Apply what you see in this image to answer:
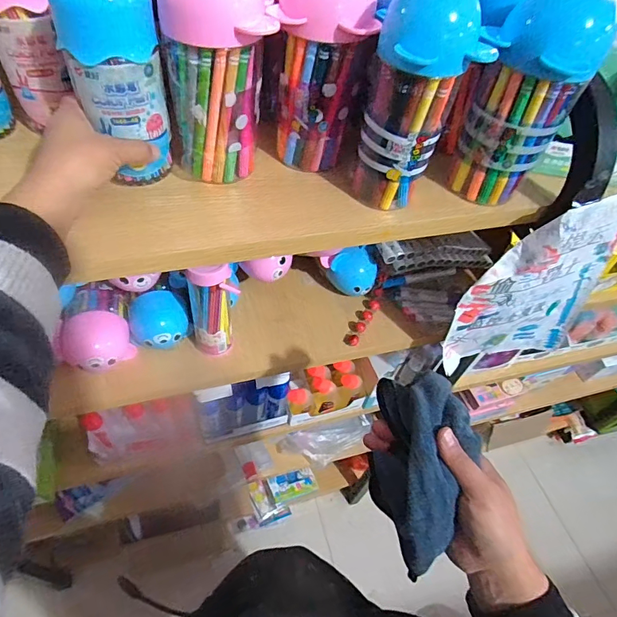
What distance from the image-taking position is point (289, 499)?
118.9cm

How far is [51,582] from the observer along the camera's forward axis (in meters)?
1.048

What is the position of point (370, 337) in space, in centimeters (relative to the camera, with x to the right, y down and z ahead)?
(9.2, 4.3, 63.5)

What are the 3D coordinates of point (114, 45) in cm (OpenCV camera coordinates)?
(-15.8, -21.5, 32.6)

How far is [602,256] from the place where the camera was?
21.66 inches

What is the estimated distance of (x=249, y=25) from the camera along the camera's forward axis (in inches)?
13.36

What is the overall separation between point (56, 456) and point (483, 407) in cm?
90.8

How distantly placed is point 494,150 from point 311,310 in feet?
1.125

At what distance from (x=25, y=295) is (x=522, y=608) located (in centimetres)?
44.7

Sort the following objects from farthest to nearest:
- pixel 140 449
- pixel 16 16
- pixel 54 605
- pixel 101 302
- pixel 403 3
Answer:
pixel 54 605 > pixel 140 449 > pixel 101 302 > pixel 16 16 > pixel 403 3

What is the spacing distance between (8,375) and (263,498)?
3.433 ft

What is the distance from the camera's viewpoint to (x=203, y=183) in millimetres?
440

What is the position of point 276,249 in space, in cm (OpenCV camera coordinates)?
(-3.3, -6.0, 41.3)

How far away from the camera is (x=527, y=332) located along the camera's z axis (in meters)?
0.647

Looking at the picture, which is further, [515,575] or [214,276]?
[214,276]

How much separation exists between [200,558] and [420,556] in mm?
1037

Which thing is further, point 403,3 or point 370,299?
point 370,299

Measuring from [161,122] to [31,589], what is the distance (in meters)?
1.211

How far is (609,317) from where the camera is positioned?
3.019ft

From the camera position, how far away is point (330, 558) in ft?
4.160

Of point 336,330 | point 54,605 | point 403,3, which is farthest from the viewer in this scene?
point 54,605

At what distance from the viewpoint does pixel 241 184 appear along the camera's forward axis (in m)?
0.445

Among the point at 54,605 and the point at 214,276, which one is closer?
the point at 214,276
